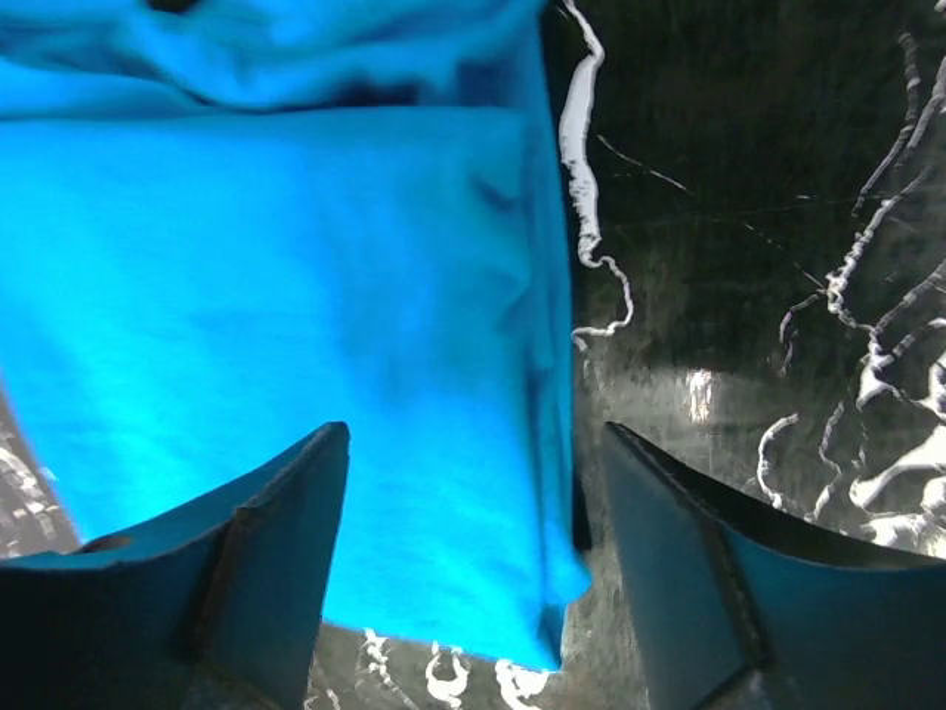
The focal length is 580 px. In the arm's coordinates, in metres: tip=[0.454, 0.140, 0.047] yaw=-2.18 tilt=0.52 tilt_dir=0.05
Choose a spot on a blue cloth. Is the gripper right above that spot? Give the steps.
Blue cloth: pixel (281, 210)
Going straight down, the gripper lands at: (486, 414)
Gap right in the picture ≈ -0.053 m
Gap up in the picture ≈ 0.053 m
Picture right, in the arm's axes = (cos(yaw), sin(yaw)) = (cos(-2.18), sin(-2.18)) = (-0.572, -0.820)
Picture up, in the arm's axes = (-sin(yaw), cos(yaw)) = (0.820, -0.572)
Move = gap right · picture right + gap up · picture up = -0.053 · (-0.572, -0.820) + 0.053 · (0.820, -0.572) = (0.074, 0.013) m
New position = tip + move = (0.454, 0.140) + (0.074, 0.013) = (0.528, 0.153) m
Length of the move = √(0.074² + 0.013²) = 0.075 m
Lined up (within 0.02 m)? 0.075 ≥ 0.02, so no
